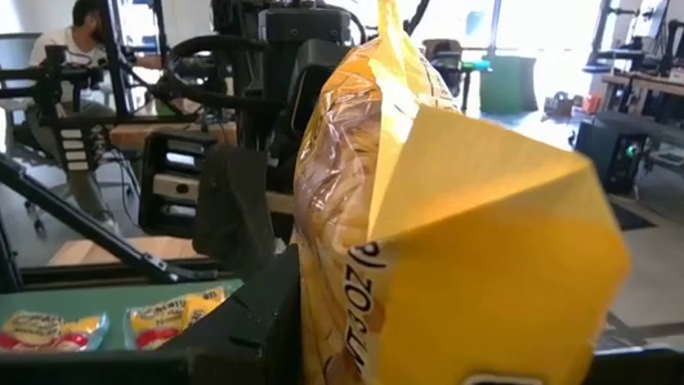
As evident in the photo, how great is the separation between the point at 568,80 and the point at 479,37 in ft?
3.549

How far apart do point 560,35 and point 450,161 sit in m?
5.355

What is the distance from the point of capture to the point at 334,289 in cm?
6.5

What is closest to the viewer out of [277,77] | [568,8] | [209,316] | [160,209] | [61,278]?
[209,316]

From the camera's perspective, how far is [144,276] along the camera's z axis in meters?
0.627

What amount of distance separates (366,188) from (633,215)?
145.89 inches

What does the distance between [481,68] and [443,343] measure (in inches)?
204.63

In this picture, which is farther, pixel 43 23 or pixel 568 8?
pixel 568 8

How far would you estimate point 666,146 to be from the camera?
11.721 feet

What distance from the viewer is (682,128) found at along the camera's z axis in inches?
133.28

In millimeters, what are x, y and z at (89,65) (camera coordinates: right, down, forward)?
(-1134, -573, 1859)

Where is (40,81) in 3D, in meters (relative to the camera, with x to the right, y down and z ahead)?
(-1.211, -0.445, 1.656)

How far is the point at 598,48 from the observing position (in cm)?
440.8

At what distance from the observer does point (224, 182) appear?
7.54 inches

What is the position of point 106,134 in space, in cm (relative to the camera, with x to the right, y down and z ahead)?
(-97.2, -23.9, 170.9)

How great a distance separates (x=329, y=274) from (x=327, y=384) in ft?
0.071

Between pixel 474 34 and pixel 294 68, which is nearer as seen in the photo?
pixel 294 68

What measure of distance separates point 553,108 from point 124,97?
4390 mm

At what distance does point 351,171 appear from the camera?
0.075 meters

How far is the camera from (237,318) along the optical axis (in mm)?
67

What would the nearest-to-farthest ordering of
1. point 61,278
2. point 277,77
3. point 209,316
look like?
point 209,316 → point 277,77 → point 61,278

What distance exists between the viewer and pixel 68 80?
1724mm

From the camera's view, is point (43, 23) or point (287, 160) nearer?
point (287, 160)
